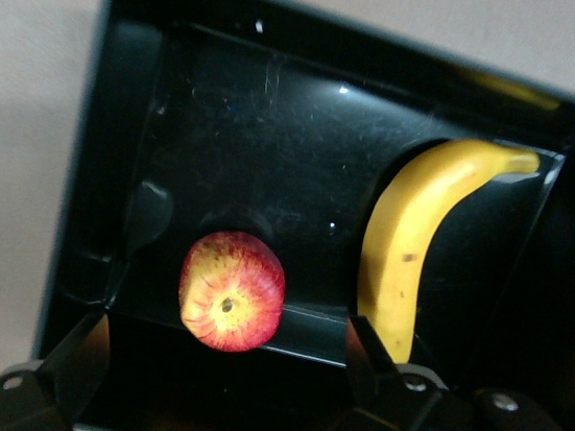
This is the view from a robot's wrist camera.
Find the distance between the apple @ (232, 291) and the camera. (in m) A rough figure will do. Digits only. 0.24
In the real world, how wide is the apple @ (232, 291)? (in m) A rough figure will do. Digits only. 0.06
